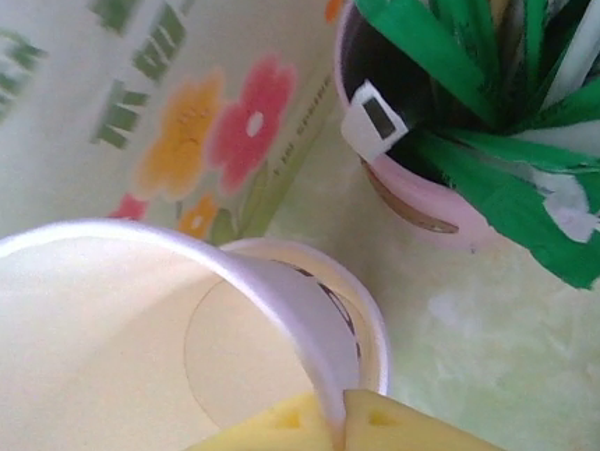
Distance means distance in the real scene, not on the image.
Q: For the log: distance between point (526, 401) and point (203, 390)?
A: Somewhere around 205 millimetres.
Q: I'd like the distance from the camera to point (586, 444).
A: Estimated at 288 millimetres.
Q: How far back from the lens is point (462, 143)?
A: It's 179 millimetres away.
